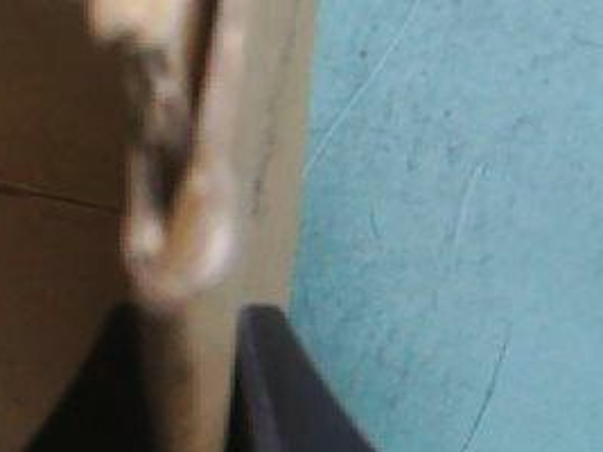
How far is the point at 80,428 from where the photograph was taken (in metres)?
0.09

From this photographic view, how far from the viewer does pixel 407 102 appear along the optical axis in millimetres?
341

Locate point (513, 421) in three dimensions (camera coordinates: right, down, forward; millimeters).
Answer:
(58, 53, 329)

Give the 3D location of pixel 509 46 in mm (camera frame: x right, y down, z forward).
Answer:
(63, -55, 345)

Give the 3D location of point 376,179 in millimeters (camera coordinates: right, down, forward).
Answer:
(22, -14, 337)

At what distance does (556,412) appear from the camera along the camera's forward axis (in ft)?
1.08

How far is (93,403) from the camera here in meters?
0.10

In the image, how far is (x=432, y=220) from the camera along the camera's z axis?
0.34m

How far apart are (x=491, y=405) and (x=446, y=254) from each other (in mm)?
43

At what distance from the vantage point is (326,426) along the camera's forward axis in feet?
0.32

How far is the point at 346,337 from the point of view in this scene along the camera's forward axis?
330 mm

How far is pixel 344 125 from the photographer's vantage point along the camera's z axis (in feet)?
1.11

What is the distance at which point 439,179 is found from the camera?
33.8cm
